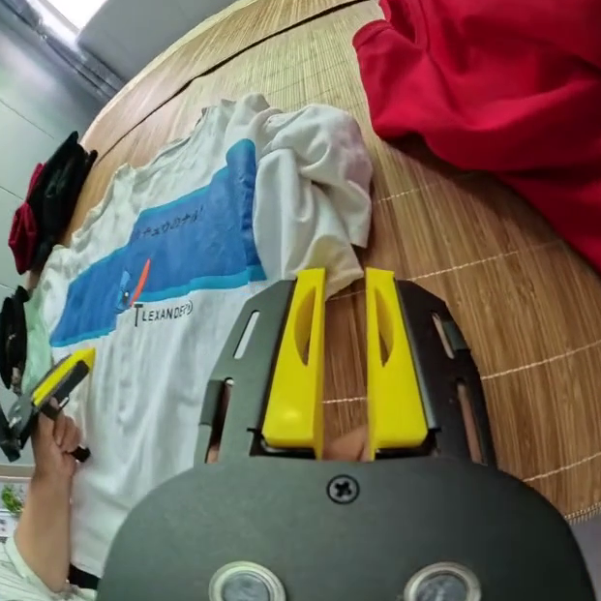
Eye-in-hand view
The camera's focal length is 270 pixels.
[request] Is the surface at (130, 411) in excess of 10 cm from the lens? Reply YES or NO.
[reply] YES.
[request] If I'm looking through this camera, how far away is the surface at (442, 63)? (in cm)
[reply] Depth: 14.4 cm.
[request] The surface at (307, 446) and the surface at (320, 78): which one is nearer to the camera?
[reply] The surface at (307, 446), it seems.
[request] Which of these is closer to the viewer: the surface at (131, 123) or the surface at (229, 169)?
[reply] The surface at (229, 169) is closer.
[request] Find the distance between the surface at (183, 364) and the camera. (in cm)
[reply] 25.2 cm from the camera.
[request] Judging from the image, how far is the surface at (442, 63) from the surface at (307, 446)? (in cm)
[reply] approx 26.1 cm
